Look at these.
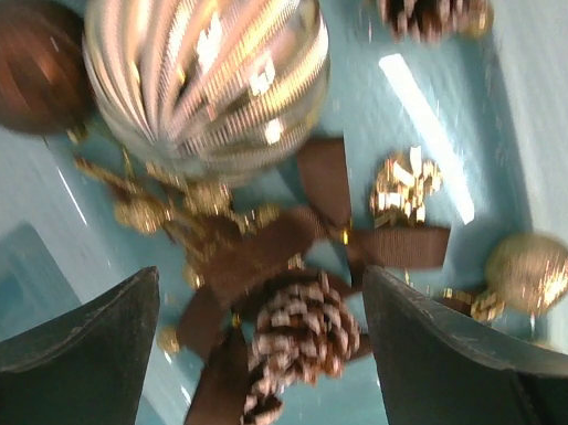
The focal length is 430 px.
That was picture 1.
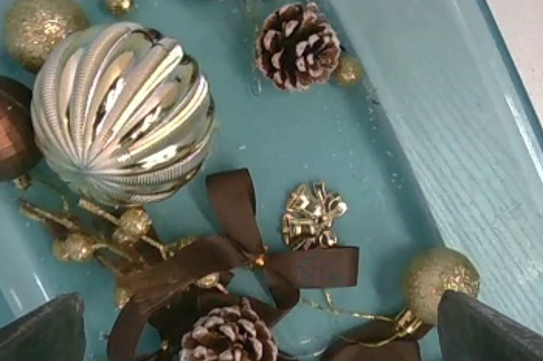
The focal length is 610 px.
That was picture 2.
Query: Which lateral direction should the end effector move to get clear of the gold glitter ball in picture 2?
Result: right
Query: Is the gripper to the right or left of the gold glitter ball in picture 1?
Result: left
